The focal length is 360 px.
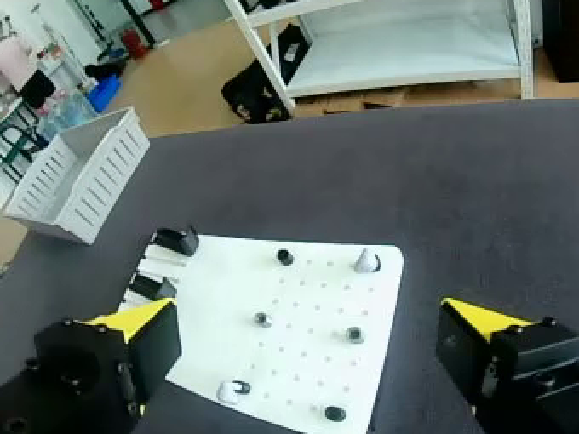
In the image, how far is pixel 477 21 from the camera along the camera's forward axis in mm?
1372

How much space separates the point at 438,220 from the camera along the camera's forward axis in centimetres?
28.5

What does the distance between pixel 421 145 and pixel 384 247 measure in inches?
4.82

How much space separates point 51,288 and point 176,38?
3.960 metres

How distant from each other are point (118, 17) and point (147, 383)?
4.696m

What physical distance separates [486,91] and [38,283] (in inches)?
64.34

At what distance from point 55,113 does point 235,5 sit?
5.659 ft

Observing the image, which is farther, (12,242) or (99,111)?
(99,111)

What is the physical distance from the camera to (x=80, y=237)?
48.5 cm

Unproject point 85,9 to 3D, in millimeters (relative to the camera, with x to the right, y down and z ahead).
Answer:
(-2408, -2279, 3139)

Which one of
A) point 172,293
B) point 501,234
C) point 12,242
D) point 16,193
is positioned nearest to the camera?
point 501,234

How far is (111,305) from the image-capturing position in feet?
1.325

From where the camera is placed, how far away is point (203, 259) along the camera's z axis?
1.222ft

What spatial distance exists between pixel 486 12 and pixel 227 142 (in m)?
1.618

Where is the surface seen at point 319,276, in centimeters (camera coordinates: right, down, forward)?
(2.5, 5.0, 30.1)

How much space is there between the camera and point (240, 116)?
1851 millimetres

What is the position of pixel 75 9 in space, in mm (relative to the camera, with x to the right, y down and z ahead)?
(-2585, -2323, 3155)

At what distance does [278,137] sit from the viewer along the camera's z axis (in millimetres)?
450

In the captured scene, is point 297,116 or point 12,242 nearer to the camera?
point 297,116

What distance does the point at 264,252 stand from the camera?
1.121 feet

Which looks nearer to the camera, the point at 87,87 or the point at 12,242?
the point at 12,242

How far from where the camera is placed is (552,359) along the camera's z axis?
60 millimetres

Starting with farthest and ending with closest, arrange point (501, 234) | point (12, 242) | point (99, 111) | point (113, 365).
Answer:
point (99, 111)
point (12, 242)
point (501, 234)
point (113, 365)
